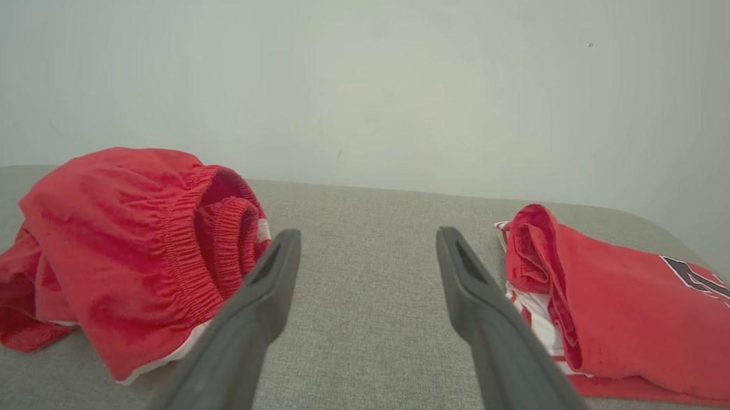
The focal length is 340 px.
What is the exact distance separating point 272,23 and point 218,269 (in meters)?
0.471

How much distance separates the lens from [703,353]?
0.635 ft

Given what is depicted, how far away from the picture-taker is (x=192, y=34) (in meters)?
0.588

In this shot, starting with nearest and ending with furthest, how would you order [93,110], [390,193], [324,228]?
[324,228]
[390,193]
[93,110]

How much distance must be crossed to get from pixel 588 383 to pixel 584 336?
0.109 feet

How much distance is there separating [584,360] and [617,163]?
51.5cm

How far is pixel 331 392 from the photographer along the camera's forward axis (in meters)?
0.199

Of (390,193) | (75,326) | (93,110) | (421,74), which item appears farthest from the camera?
(93,110)

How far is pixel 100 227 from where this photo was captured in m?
0.199

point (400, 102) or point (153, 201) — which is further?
point (400, 102)

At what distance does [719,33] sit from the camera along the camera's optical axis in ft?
1.561

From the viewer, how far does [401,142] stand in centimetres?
60.5

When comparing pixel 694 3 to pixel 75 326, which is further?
pixel 694 3

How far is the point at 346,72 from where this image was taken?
0.576 metres

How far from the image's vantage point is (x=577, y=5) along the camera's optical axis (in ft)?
1.632

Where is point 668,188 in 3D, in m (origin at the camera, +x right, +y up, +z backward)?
(0.535, 0.030, -0.566)

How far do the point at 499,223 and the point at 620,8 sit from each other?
0.409 meters

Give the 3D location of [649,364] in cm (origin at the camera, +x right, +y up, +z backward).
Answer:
(17.2, -9.6, -18.7)

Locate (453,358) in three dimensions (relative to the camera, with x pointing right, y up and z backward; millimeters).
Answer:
(60, -104, -220)

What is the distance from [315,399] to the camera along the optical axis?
195mm

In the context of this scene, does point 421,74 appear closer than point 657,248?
No

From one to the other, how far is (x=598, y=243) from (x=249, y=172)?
22.76 inches

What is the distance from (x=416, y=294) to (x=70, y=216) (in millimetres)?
232
